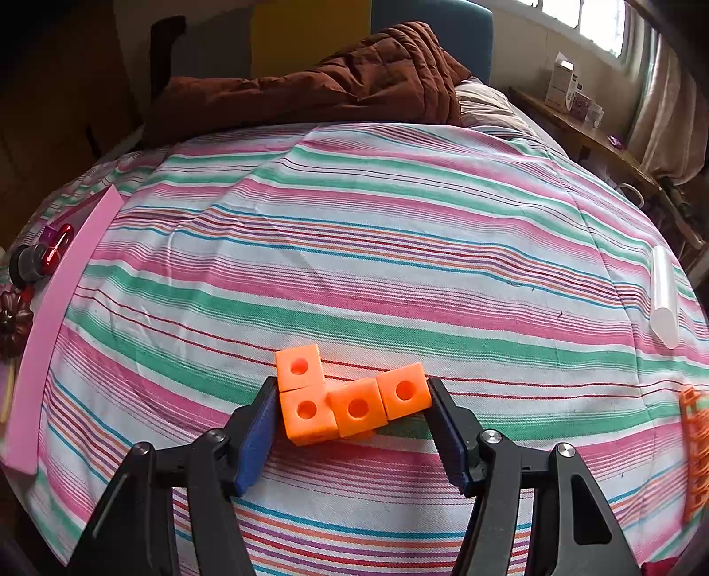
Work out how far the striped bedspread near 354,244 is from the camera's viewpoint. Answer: 6.9 inches
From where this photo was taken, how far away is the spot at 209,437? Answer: 2.8 inches
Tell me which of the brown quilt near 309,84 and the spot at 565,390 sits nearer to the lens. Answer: the spot at 565,390
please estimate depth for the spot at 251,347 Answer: 5.3 inches
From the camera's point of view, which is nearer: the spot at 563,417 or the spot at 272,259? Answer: the spot at 563,417
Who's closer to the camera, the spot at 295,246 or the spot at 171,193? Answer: the spot at 295,246
